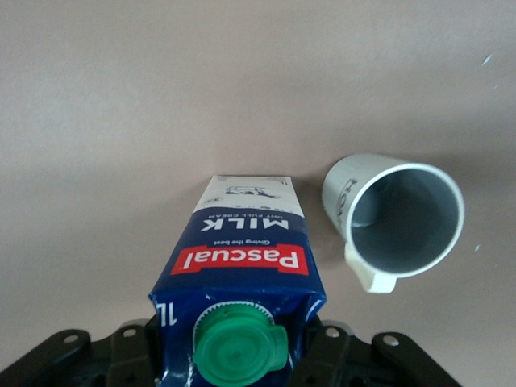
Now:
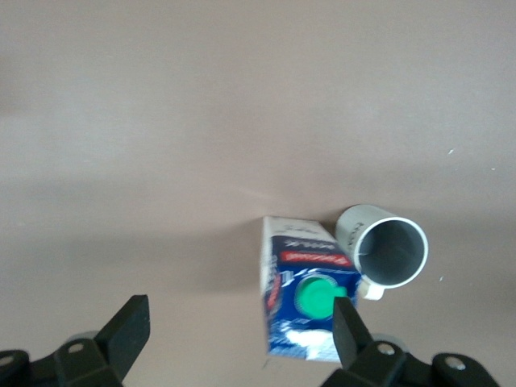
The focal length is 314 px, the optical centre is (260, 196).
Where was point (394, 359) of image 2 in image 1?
on the gripper
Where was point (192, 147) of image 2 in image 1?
[98, 92]
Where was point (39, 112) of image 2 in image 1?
out of view
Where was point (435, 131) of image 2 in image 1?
[463, 30]
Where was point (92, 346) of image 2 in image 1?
on the gripper
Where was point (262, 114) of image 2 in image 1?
[194, 31]
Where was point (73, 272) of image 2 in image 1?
out of view
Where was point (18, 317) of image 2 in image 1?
out of view
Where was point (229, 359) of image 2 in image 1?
hidden
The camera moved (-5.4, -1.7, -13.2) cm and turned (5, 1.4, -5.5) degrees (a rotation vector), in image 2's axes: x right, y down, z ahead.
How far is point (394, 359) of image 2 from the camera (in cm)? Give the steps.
Match in image 1: it moves with the camera, so can't triangulate
Depth ≈ 10.0 cm
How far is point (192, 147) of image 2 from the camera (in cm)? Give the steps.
Match in image 1: (98, 92)
Lens distortion: small
Corrected for the turn = (98, 92) rotated by (-5, -1.4, 5.5) degrees = (102, 105)
Parallax in x = 102 - 192 = -90 px
Pixels from centre = 102 - 260 = -158 px
Depth = (focal length * move right - pixels from centre * move ahead) / parallax = (314 * (-5.4) - (-158) * (-13.2)) / (-90) = (-1695.6 - 2085.6) / (-90) = -3781.2 / (-90) = 42.0 cm
